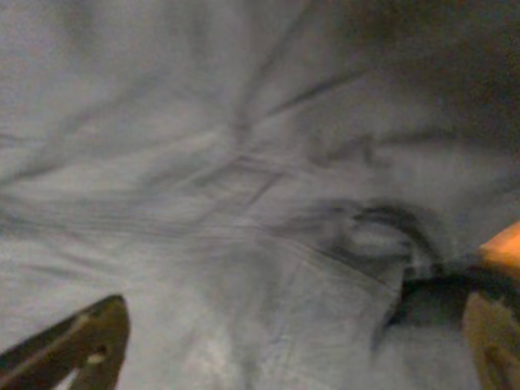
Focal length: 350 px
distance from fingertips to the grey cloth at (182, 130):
15.2 cm.
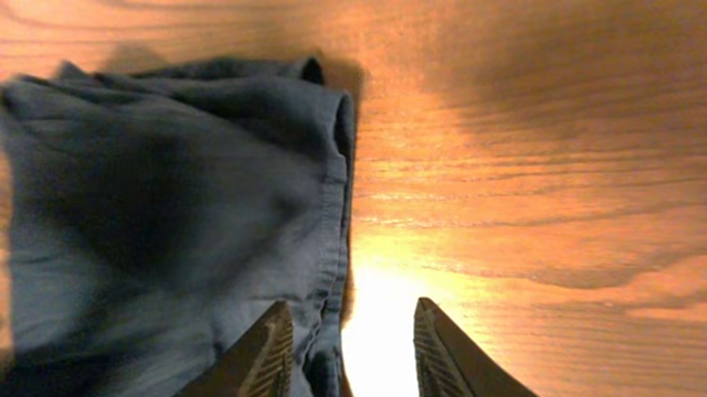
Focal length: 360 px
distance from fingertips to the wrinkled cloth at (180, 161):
21.9 cm.
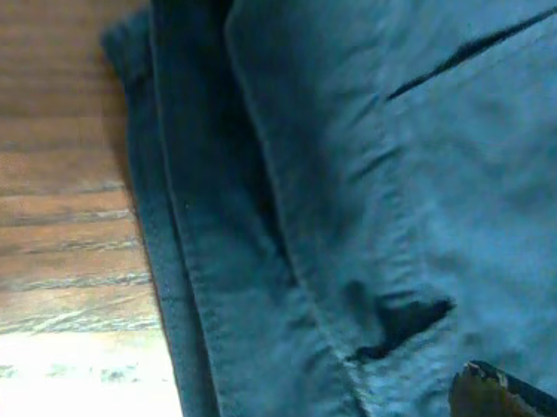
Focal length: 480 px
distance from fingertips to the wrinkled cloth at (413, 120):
12.9 cm.
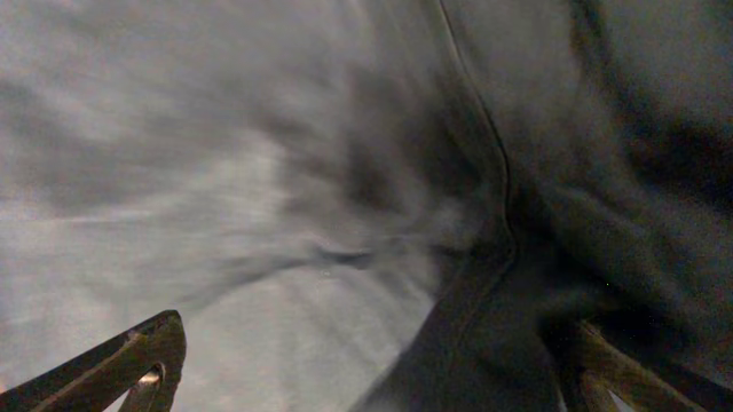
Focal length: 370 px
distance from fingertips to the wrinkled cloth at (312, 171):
7.4 cm.
